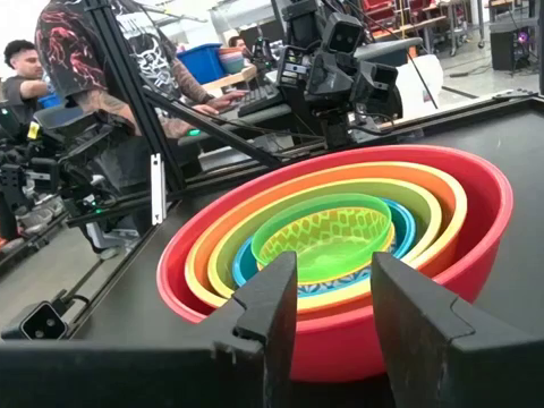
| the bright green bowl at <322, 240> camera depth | 0.334 metres |
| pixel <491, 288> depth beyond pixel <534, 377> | 0.249 metres |
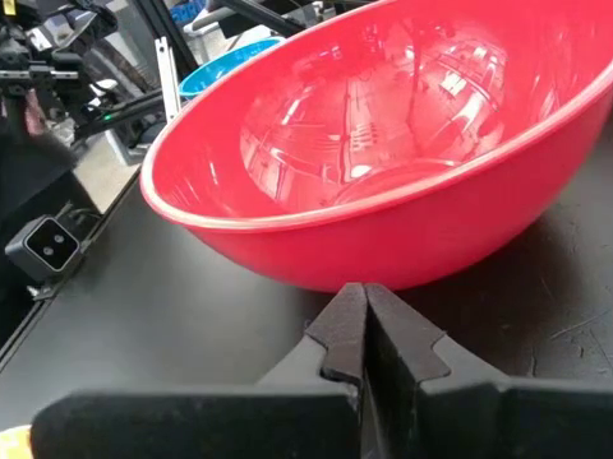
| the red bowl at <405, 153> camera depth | 0.307 metres |
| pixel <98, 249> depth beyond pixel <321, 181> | 0.098 metres |
